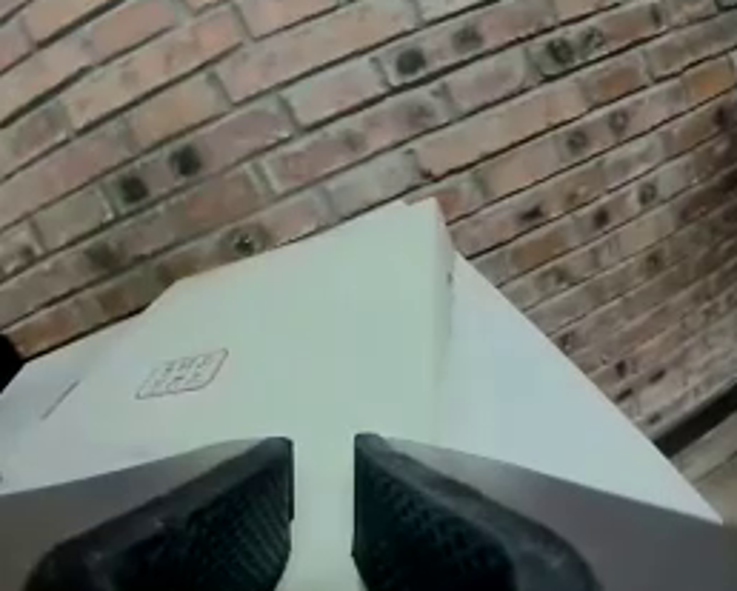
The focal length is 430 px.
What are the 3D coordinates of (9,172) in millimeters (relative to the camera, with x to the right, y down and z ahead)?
(-487, -152, 453)

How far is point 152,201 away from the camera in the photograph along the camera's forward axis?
1.661 ft

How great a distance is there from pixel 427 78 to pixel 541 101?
6.57 inches

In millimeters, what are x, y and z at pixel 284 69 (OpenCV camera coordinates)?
(-99, -272, 467)

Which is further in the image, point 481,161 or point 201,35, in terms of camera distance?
point 481,161

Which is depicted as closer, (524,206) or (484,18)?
(484,18)

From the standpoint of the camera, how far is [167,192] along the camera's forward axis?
0.505 meters

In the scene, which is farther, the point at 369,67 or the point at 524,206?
the point at 524,206

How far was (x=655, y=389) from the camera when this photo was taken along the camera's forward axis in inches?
32.01

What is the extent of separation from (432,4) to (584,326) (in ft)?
1.819

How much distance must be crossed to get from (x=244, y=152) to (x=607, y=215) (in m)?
0.544

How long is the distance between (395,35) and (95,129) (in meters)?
0.405

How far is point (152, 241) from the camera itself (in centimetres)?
52.9

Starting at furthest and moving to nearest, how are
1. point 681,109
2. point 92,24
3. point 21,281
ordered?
1. point 681,109
2. point 21,281
3. point 92,24

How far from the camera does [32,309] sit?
0.540 meters

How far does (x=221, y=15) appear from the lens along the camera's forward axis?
425 millimetres

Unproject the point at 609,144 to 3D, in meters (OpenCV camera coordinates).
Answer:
(0.363, -0.211, 0.579)

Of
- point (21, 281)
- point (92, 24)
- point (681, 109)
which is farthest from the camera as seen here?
point (681, 109)

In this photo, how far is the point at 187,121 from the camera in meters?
0.472

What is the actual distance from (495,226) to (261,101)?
0.363 meters

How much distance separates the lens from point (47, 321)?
55.1 centimetres

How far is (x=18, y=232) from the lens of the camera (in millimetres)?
489

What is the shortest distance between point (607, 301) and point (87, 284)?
81.0 centimetres
